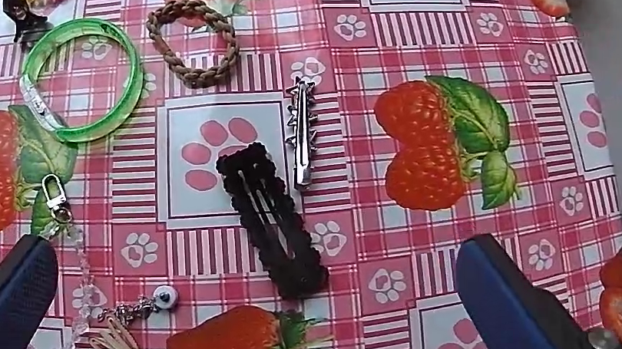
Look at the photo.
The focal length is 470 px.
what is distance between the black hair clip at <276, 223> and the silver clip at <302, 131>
2.0 in.
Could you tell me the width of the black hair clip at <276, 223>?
1.1 in.
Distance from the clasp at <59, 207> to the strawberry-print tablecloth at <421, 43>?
9.2 in.
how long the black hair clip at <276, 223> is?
3.3 in.
